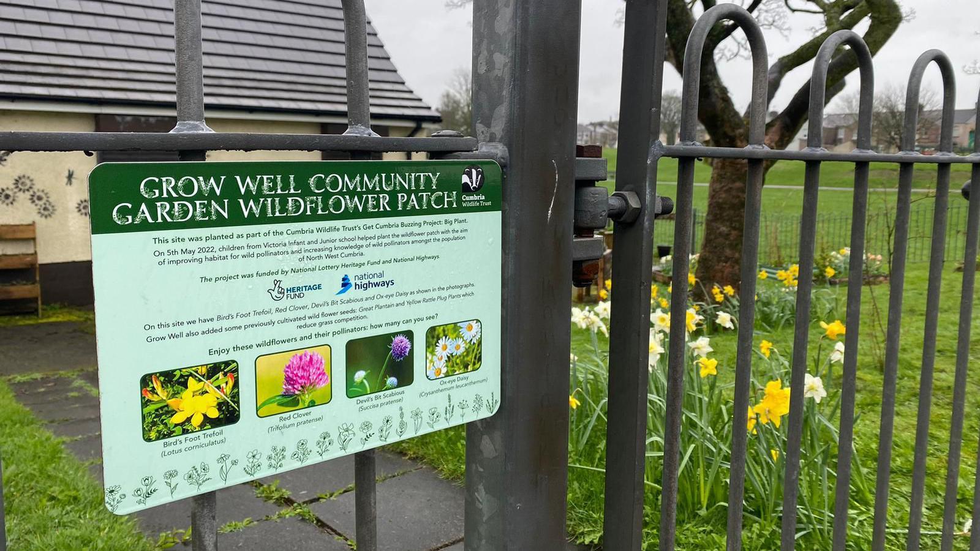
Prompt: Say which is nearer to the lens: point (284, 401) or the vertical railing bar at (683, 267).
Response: Point (284, 401) sits closer.

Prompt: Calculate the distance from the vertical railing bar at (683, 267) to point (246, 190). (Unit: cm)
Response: Looks like 53.2 cm.

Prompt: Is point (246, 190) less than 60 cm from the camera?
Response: no

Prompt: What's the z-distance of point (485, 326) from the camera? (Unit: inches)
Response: 43.3 in.

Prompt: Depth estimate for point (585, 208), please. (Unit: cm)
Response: It's 116.0 cm away.

